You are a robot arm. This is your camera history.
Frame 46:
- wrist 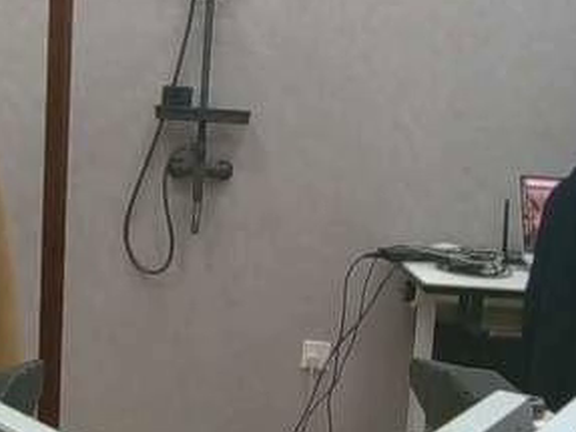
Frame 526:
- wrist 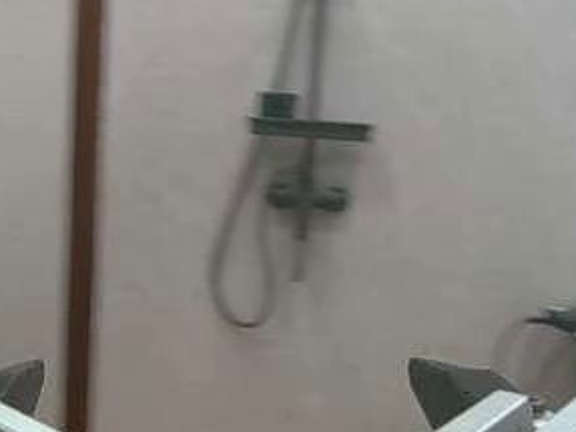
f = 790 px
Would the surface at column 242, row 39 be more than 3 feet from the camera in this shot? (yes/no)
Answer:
yes
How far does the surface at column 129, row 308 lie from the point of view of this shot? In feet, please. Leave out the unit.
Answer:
6.5
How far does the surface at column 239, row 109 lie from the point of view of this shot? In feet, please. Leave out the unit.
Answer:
6.2
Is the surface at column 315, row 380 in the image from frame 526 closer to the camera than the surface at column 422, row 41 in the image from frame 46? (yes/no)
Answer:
yes
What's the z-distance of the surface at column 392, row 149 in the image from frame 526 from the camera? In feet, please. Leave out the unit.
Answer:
6.2
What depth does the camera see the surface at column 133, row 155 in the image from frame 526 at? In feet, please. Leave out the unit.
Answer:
6.4
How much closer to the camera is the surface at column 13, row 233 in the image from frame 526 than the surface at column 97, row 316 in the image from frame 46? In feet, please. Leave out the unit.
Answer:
1.3
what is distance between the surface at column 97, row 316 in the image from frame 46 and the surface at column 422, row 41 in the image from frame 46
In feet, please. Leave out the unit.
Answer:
4.2
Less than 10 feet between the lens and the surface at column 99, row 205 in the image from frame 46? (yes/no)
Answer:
yes
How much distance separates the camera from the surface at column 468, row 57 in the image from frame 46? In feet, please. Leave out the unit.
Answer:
7.8
